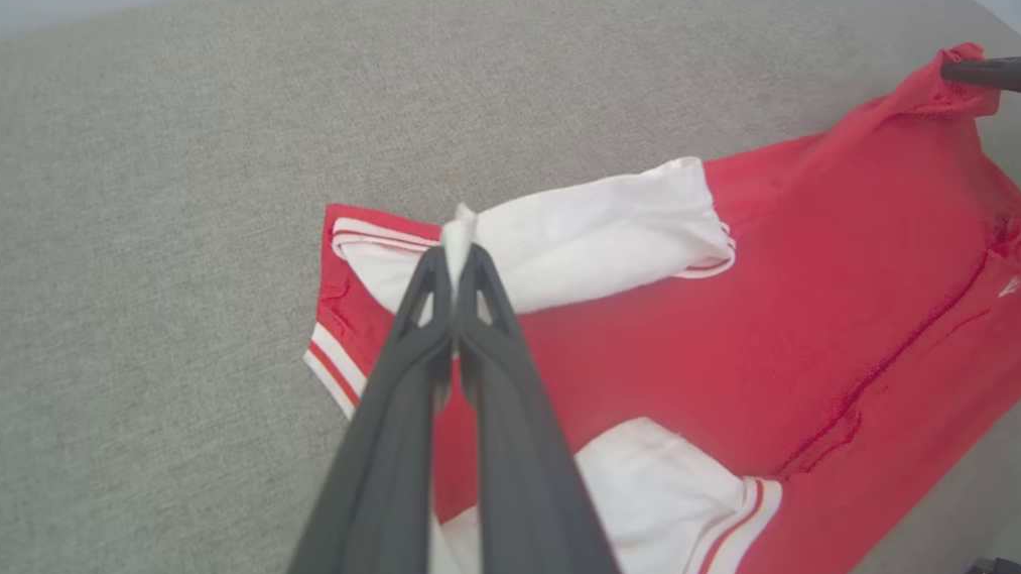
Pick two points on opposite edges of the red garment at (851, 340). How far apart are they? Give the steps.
Actual size ≈ 19.2 cm
Opposite edges: (706, 165), (953, 463)
Apparent size = sqrt((953 - 706)^2 + (463 - 165)^2) = 387 px
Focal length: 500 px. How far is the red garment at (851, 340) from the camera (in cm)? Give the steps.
Distance from the camera = focal length * actual size / apparent size = 500 * 19.2 / 387 = 24.8 cm
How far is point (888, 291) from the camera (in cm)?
26.7
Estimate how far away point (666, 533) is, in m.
0.190
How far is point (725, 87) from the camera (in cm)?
33.9
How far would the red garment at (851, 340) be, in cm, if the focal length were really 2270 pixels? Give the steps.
Distance from the camera = focal length * actual size / apparent size = 2270 * 19.2 / 387 = 112.6 cm
